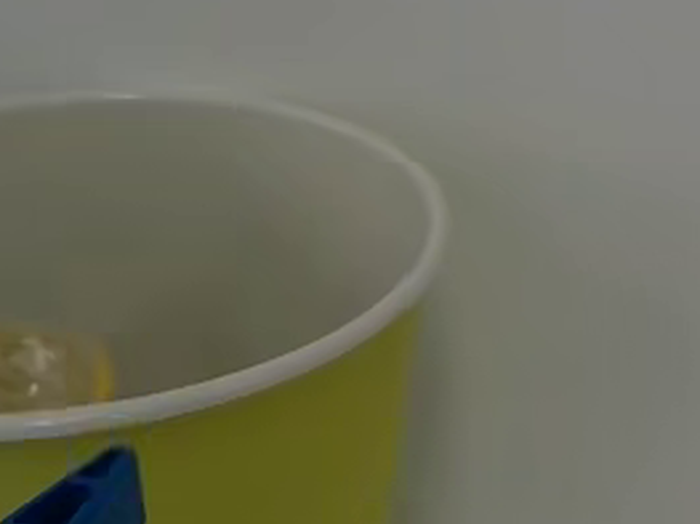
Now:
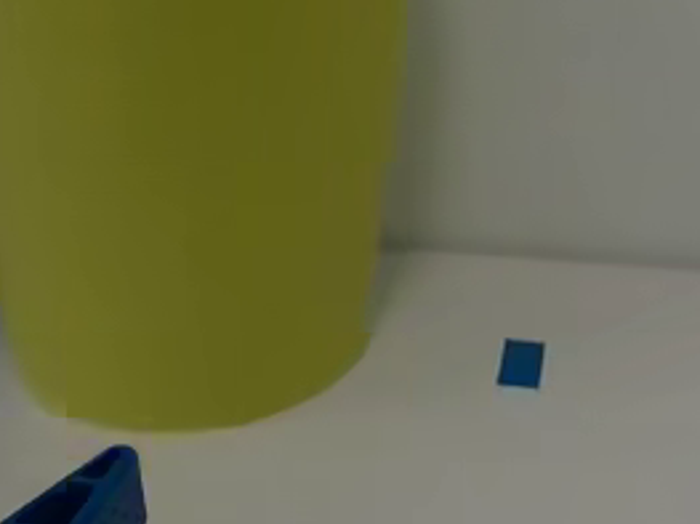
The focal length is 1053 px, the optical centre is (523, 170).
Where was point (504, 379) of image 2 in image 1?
out of view
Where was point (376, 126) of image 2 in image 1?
out of view
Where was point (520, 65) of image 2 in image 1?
[535, 394]
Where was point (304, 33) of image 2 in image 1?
out of view
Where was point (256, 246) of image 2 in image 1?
out of view
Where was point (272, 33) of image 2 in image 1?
out of view
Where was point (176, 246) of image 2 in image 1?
out of view
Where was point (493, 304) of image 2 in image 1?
out of view
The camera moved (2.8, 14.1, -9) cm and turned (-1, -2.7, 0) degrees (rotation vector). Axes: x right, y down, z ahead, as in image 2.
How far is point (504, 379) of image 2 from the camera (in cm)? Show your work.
In image 1: out of view, so can't triangulate
Depth ~ 46.7 cm
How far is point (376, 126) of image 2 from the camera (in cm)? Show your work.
In image 1: out of view, so can't triangulate
Depth ~ 42.8 cm
